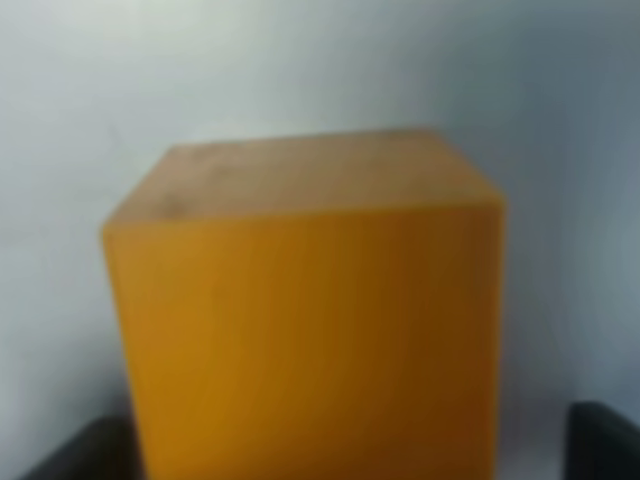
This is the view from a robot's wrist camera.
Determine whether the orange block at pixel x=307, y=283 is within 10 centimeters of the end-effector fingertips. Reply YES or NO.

YES

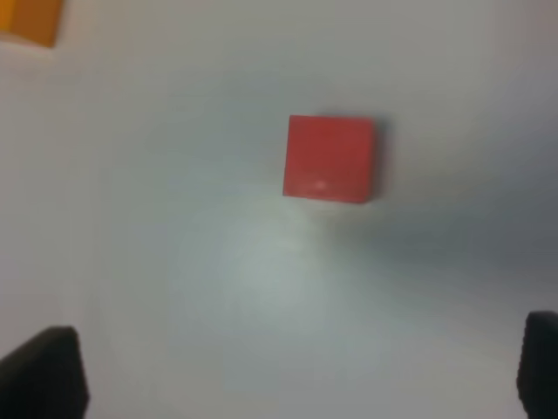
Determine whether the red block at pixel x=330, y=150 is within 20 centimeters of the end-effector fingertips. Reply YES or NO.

YES

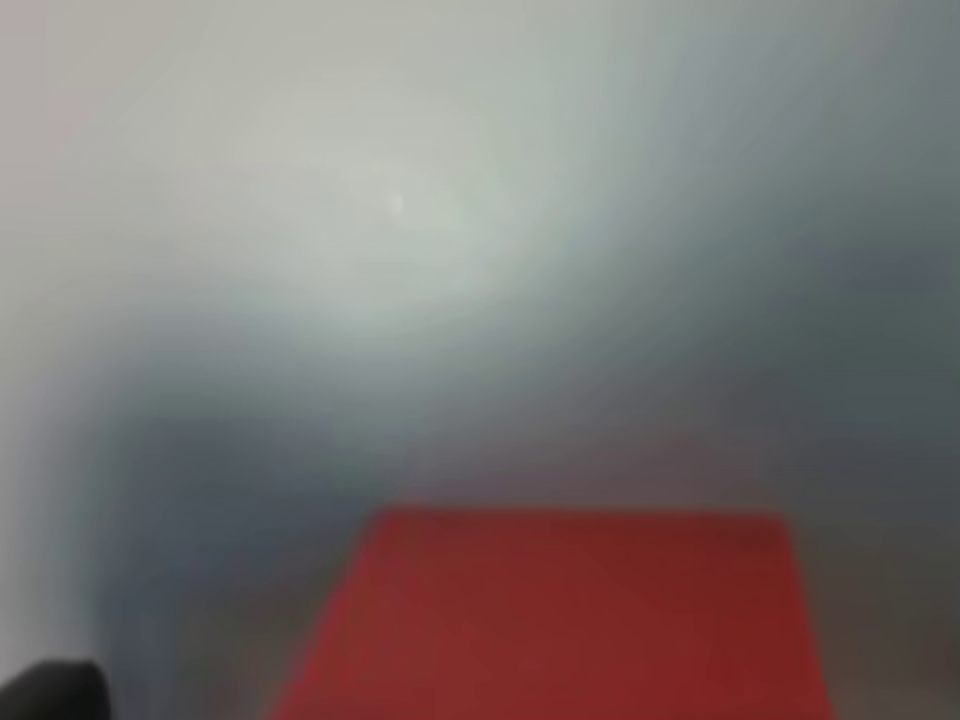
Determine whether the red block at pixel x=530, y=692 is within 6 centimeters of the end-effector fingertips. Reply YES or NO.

YES

